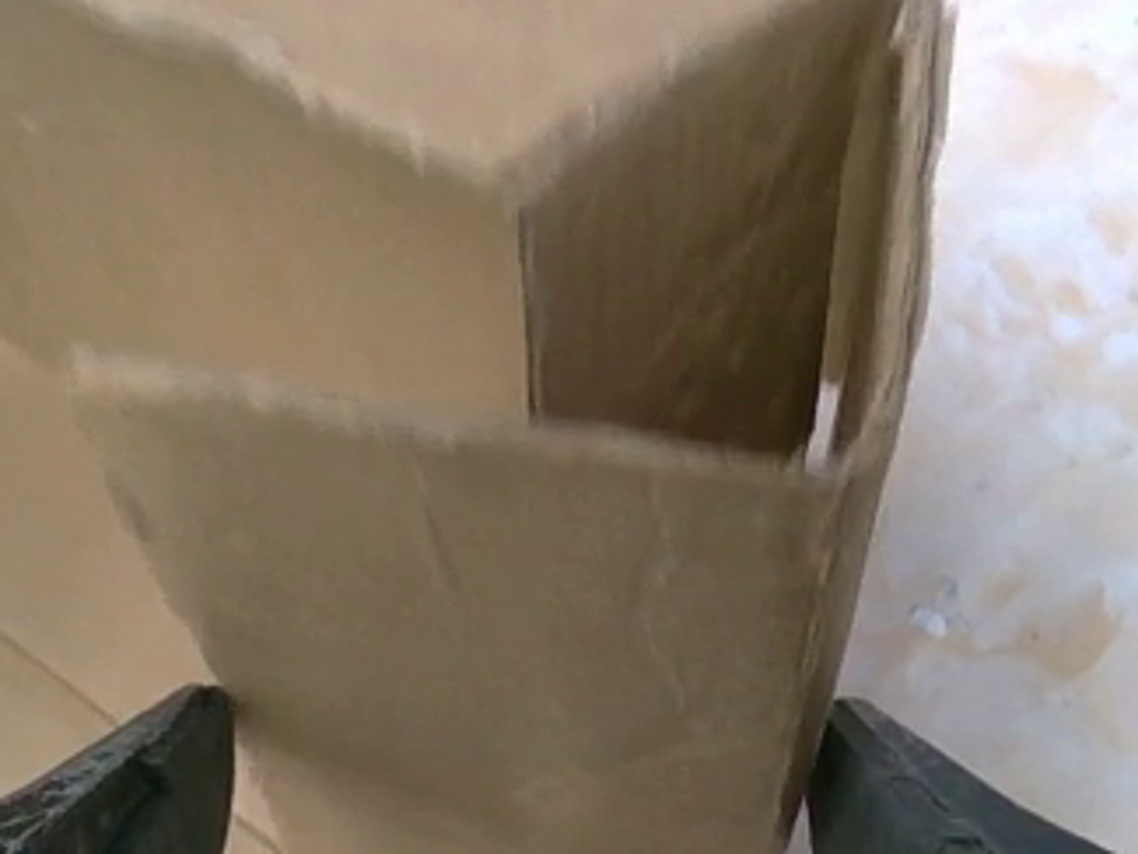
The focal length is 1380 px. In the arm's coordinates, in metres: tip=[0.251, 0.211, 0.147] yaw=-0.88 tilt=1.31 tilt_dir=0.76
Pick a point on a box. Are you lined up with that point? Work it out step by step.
Box: pixel (442, 159)
Spot straight below the gripper: (504, 739)
Error right in the image: about 0.010 m (as if seen from straight overhead; perspective puts the point's pixel left of the landing spot)
Error up in the image: about 0.025 m
Image right, in the arm's axes = (cos(yaw), sin(yaw)) = (cos(-0.88), sin(-0.88)) = (0.637, -0.771)
Image up, in the arm's axes = (-sin(yaw), cos(yaw)) = (0.771, 0.637)
Move = error right * image right + error up * image up = 0.010 * (0.637, -0.771) + 0.025 * (0.771, 0.637) = (0.026, 0.008) m
Target = tip + move = (0.251, 0.211) + (0.026, 0.008) = (0.277, 0.219) m
Length of the move = sqrt(0.026^2 + 0.008^2) = 0.027 m
Lined up (within 0.02 m)? 0.027 >= 0.02, so no
